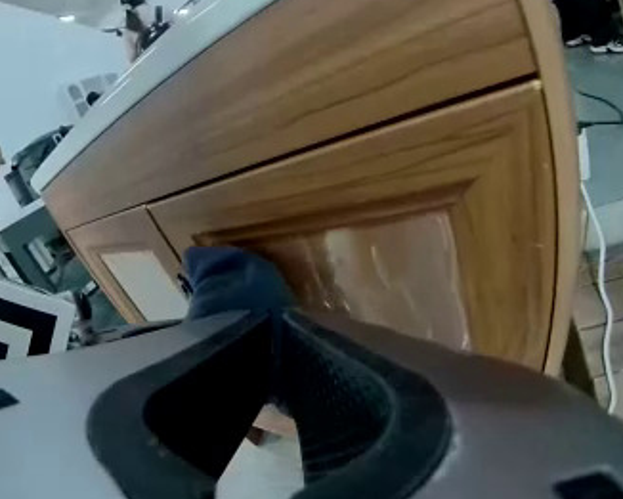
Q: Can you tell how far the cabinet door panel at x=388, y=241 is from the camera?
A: Looks like 173 mm.
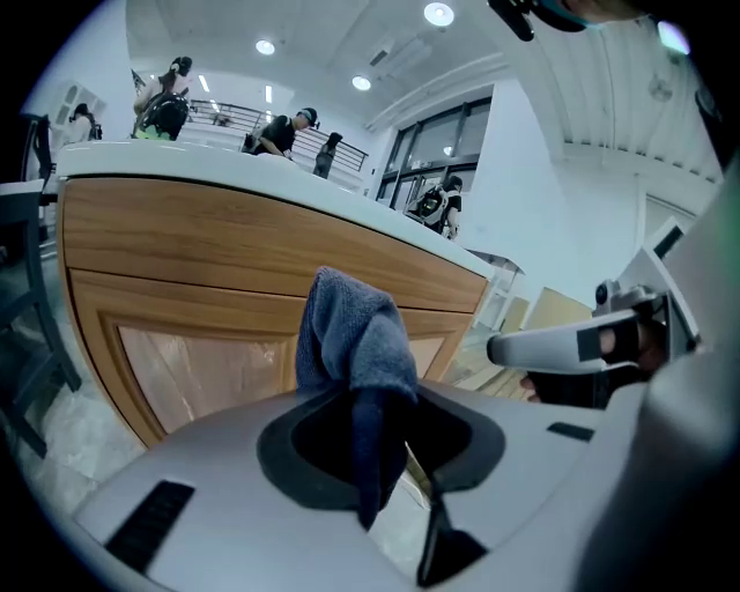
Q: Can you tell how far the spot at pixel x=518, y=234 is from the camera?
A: Looks like 1780 mm.
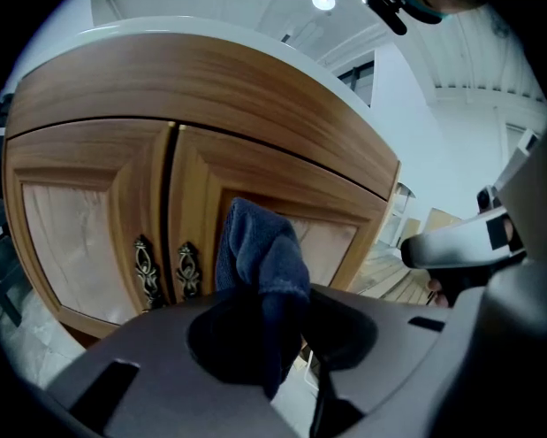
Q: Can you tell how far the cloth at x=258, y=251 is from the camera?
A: Looks like 81 mm.
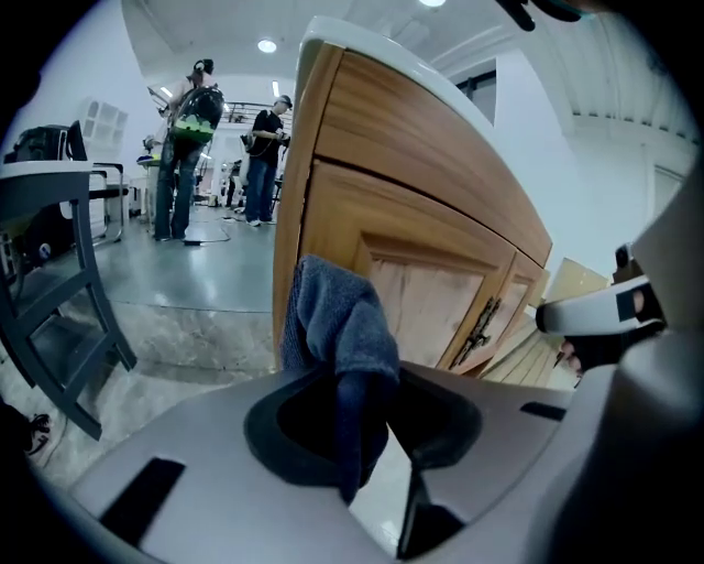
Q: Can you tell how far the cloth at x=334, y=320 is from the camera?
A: Looks like 82 mm.
